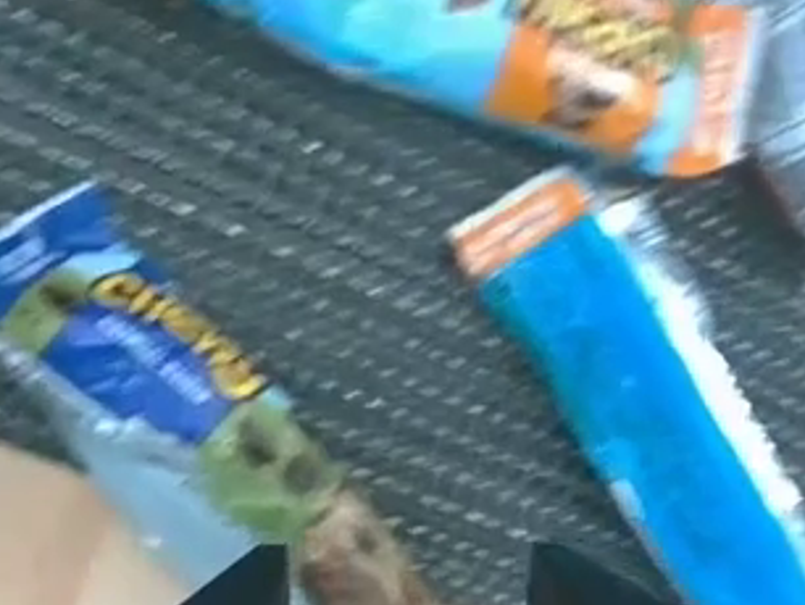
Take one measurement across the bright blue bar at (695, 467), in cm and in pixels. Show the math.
Real size ≈ 3.1 cm
Edge pixels: (623, 514), (761, 426)
Size in pixels = √((761 - 623)² + (514 - 426)²) = 164 px
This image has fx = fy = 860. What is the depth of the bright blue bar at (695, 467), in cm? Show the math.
Distance from the camera = focal length · real size / size in pixels = 860 · 3.1 / 164 = 16.3 cm
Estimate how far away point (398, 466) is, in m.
0.18
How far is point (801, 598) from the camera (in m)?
0.17
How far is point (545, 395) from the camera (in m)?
0.18
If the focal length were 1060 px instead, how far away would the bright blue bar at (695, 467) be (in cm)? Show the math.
Distance from the camera = focal length · real size / size in pixels = 1060 · 3.1 / 164 = 20.0 cm
